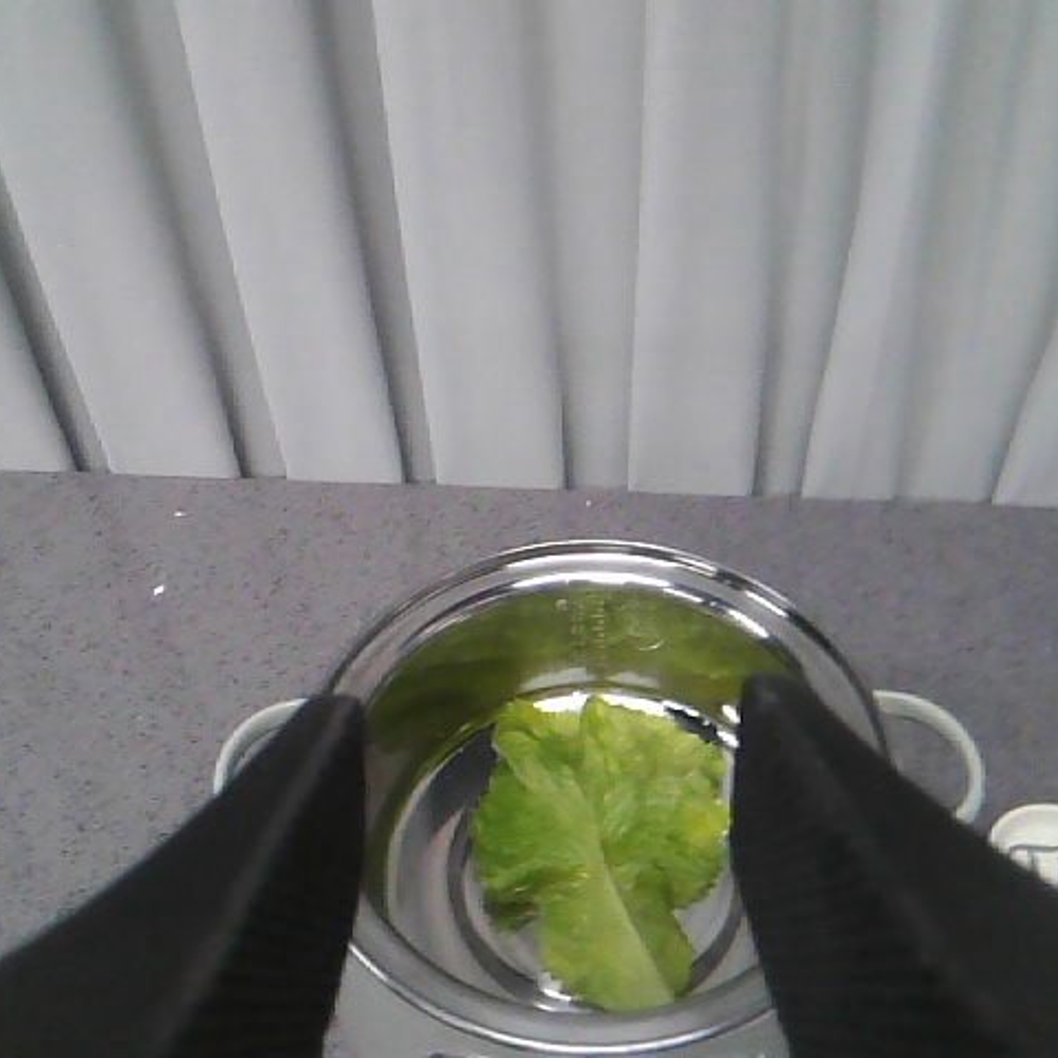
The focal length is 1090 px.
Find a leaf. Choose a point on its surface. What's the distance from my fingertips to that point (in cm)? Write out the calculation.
Where the fingertips would meet: at (546, 754), depth ≈ 12.0 cm
Leaf: at (600, 821), depth ≈ 46.7 cm
Ahead = object depth - fingertip depth = 46.7 - 12.0 = 34.7 cm
Right of the fingertips ≈ 2.4 cm
Down from the fingertips ≈ 11.5 cm
Total distance = sqrt(ahead^2 + right^2 + down^2) = sqrt(34.7^2 + 2.4^2 + 11.5^2) = 36.6 cm
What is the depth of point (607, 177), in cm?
64.3
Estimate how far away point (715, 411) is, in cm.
72.5
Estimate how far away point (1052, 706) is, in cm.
60.9
